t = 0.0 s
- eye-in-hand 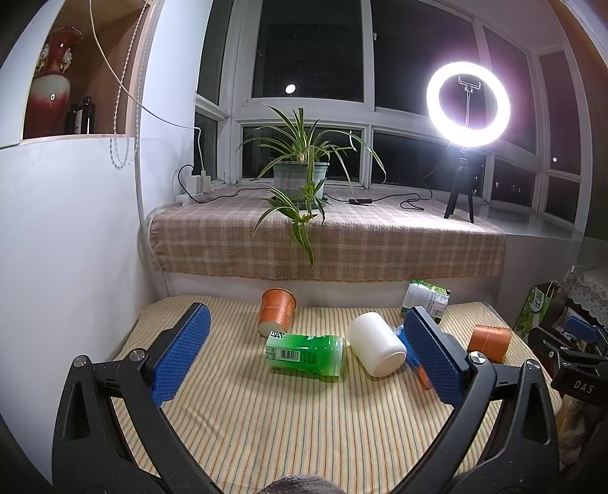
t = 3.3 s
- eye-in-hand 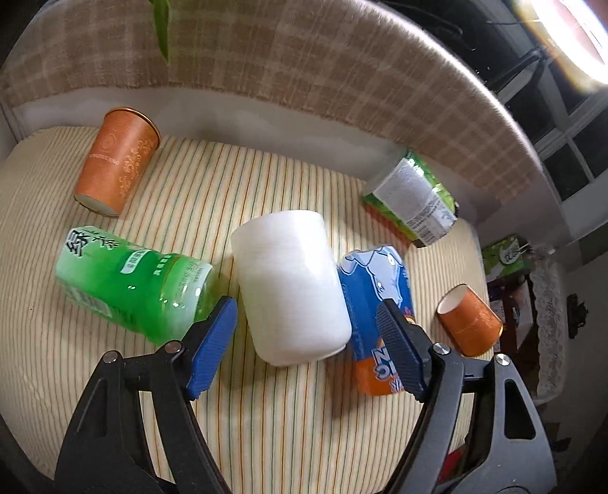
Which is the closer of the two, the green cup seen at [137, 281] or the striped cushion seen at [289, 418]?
green cup
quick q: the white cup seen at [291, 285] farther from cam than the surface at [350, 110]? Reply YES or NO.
NO.
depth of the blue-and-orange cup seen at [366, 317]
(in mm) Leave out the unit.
171
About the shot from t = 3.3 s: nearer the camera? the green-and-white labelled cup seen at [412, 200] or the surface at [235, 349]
surface at [235, 349]
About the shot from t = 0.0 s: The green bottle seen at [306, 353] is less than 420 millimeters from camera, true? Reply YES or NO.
YES.
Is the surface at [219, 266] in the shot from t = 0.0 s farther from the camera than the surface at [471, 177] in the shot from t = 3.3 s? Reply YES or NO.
YES.
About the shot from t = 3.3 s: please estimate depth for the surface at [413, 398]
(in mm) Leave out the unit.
206
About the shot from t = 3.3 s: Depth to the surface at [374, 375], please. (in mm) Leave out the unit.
156
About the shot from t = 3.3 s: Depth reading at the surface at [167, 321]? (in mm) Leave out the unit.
108
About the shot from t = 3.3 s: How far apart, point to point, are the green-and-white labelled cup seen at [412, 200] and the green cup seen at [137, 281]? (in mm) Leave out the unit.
246
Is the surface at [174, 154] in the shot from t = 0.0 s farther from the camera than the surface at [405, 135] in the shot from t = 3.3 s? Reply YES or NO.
YES.
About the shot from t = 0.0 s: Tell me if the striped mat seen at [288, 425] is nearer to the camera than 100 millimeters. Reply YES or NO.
NO.
